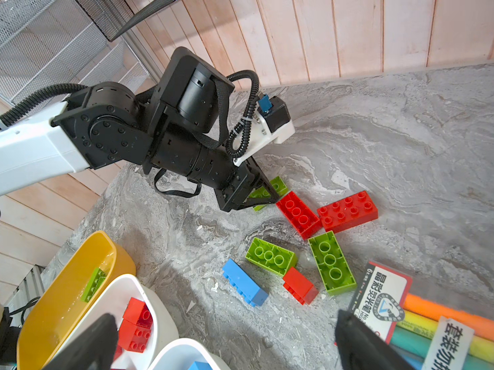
Which way in the image would the blue brick at [247, 288] need to slide to cover the lime green plastic brick at [334, 270], right or left?
A. right
B. left
=> A
Told to pick the object farther right in the photo, which should the robot choose: the blue brick at [247, 288] or the lime green plastic brick at [334, 270]?
A. the lime green plastic brick
B. the blue brick
=> A
